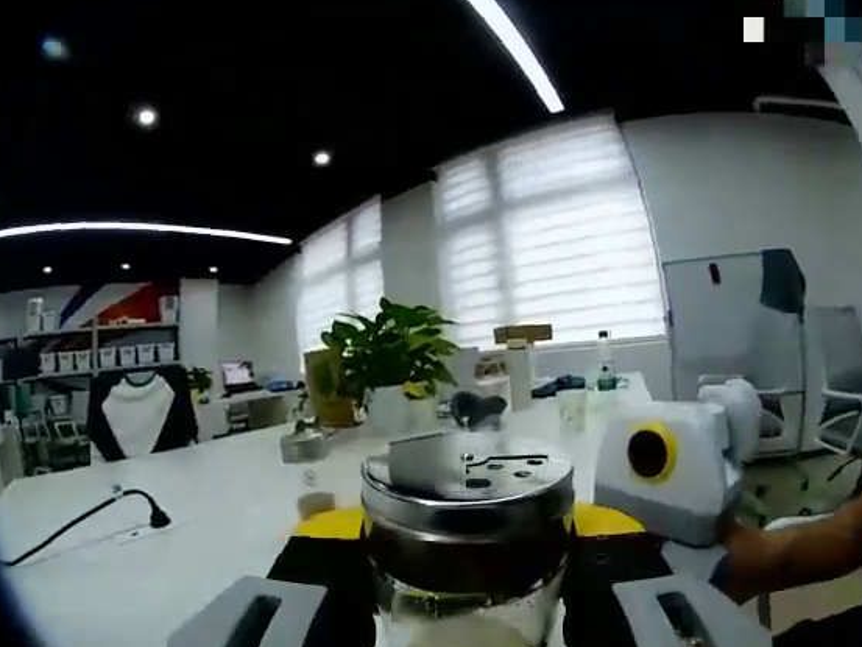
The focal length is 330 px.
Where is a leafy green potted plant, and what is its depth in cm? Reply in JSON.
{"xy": [385, 354], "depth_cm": 82.6}
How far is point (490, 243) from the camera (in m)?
2.441
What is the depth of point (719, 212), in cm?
150.0
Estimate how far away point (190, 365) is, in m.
3.319
